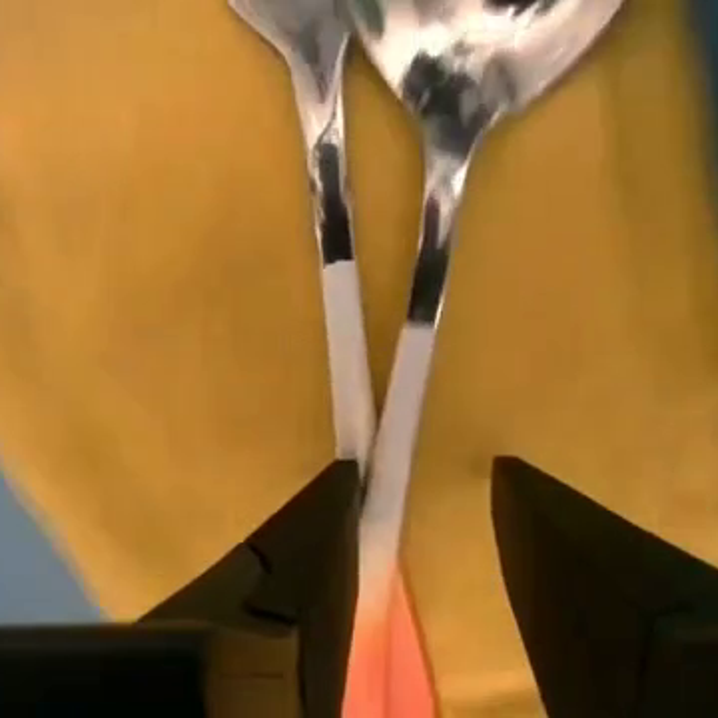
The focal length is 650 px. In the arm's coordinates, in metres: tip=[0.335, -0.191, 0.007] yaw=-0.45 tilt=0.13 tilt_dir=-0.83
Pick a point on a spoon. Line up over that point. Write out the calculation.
Spoon: pixel (419, 328)
Going straight down, the gripper lands at: (419, 479)
Error right in the image: about -0.001 m
Error up in the image: about 0.027 m
Image right, in the arm's axes = (cos(yaw), sin(yaw)) = (cos(-0.45), sin(-0.45)) = (0.900, -0.435)
Image up, in the arm's axes = (-sin(yaw), cos(yaw)) = (0.435, 0.900)
Move = error right * image right + error up * image up = -0.001 * (0.900, -0.435) + 0.027 * (0.435, 0.900) = (0.011, 0.025) m
Goal = tip + move = (0.335, -0.191) + (0.011, 0.025) = (0.346, -0.166) m
Distance to move = sqrt(0.011^2 + 0.025^2) = 0.027 m
Lined up already (within 0.02 m)? 0.027 >= 0.02, so no
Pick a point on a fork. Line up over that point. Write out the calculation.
Fork: pixel (324, 238)
Going straight down, the gripper lands at: (419, 479)
Error right in the image: about -0.016 m
Error up in the image: about 0.041 m
Image right, in the arm's axes = (cos(yaw), sin(yaw)) = (cos(-0.45), sin(-0.45)) = (0.900, -0.435)
Image up, in the arm's axes = (-sin(yaw), cos(yaw)) = (0.435, 0.900)
Move = error right * image right + error up * image up = -0.016 * (0.900, -0.435) + 0.041 * (0.435, 0.900) = (0.003, 0.044) m
Goal = tip + move = (0.335, -0.191) + (0.003, 0.044) = (0.338, -0.147) m
Distance to move = sqrt(0.003^2 + 0.044^2) = 0.044 m
Lined up already (within 0.02 m)? 0.044 >= 0.02, so no
